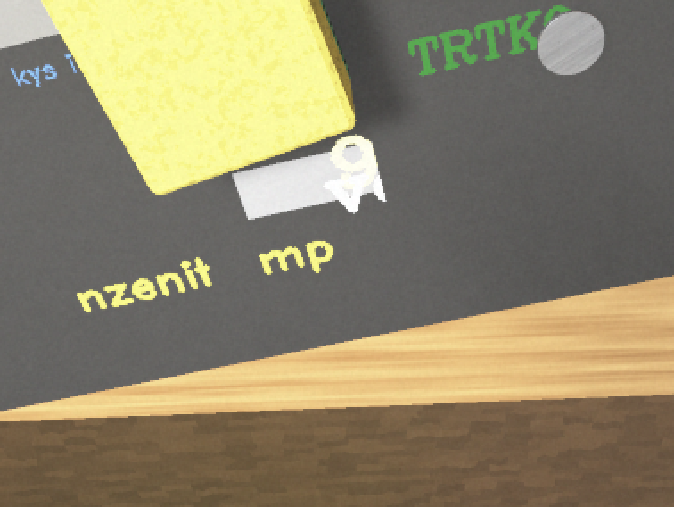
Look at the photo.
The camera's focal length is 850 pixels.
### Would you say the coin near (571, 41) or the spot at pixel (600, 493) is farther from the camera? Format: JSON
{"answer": "spot at pixel (600, 493)"}

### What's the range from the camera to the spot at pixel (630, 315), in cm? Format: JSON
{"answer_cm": 33.6}

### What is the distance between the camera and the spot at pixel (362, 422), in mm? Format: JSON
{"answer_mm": 1316}

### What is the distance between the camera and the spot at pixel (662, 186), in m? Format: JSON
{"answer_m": 0.298}

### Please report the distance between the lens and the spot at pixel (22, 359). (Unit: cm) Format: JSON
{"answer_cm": 33.4}

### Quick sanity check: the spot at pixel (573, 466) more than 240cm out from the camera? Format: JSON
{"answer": false}

